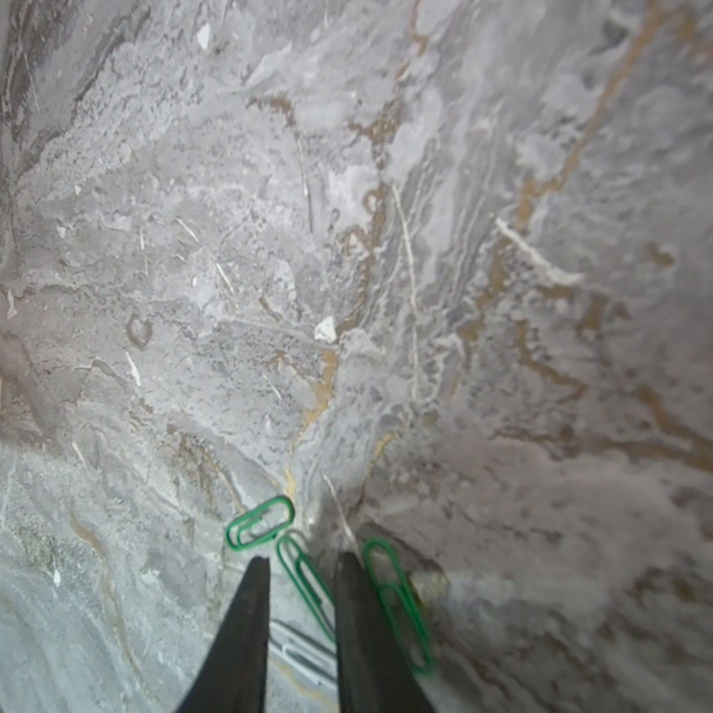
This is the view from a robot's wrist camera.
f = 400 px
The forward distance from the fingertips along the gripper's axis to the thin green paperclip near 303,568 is 0.008 m.
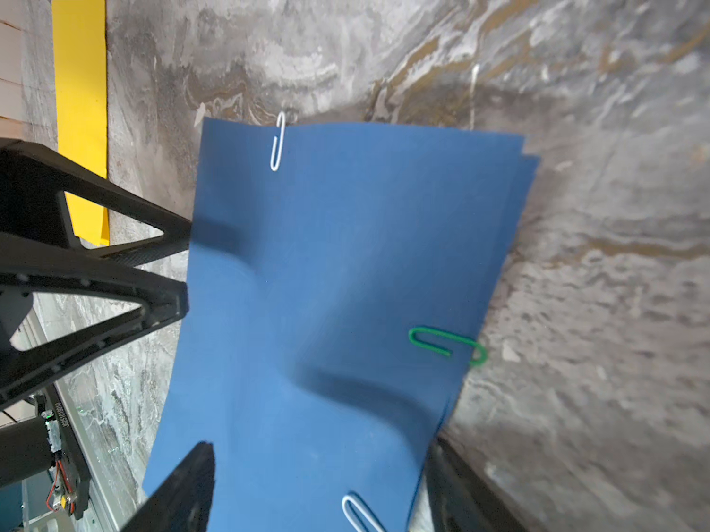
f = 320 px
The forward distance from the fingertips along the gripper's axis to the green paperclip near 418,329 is 0.016 m.
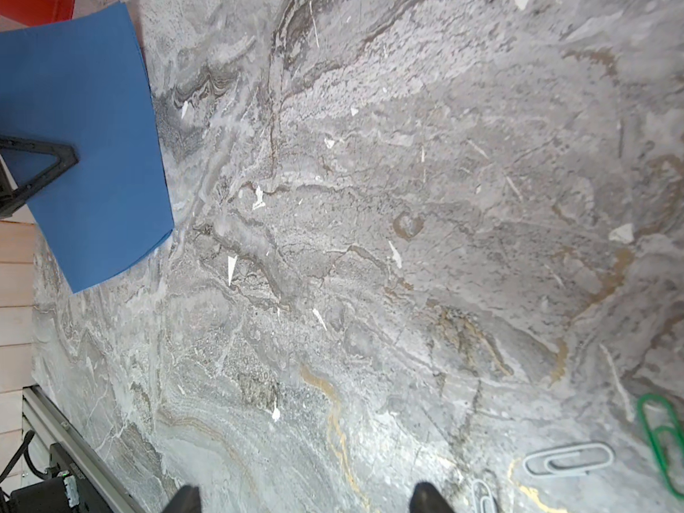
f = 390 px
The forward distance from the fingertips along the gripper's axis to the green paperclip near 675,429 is 0.024 m.
